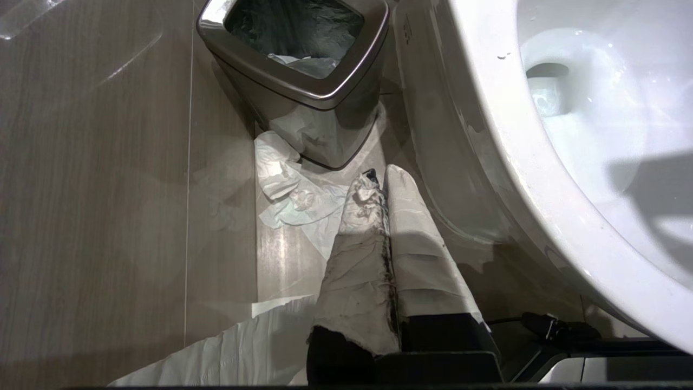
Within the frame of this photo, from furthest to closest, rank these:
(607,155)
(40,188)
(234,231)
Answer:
(234,231) > (607,155) > (40,188)

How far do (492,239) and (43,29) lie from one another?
651 mm

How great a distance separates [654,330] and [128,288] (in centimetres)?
41.9

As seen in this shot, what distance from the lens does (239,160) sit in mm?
634

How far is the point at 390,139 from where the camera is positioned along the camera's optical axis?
2.422 feet

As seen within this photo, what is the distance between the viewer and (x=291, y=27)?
58.2 cm

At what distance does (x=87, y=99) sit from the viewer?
0.28 m

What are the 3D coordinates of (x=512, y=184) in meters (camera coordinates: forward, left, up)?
(0.295, -0.138, 0.013)

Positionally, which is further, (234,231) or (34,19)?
(234,231)

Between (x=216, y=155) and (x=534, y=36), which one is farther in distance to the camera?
(x=216, y=155)

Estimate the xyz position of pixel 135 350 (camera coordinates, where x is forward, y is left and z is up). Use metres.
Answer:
(0.298, 0.183, -0.129)

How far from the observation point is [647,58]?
17.51 inches

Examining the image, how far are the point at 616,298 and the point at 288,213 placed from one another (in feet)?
1.78

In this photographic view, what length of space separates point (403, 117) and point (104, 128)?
57.1cm

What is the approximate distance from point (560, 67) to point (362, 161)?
1.222ft

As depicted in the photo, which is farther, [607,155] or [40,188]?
[607,155]

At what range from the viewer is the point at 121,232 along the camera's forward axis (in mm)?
298

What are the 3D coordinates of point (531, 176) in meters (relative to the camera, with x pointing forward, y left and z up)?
(0.291, -0.152, 0.019)

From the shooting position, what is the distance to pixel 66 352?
0.23 metres

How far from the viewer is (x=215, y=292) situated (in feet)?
1.55

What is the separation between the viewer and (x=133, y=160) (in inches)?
12.89

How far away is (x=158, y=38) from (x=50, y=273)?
0.976 ft

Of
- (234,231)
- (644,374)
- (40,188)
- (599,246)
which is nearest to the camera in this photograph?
(40,188)
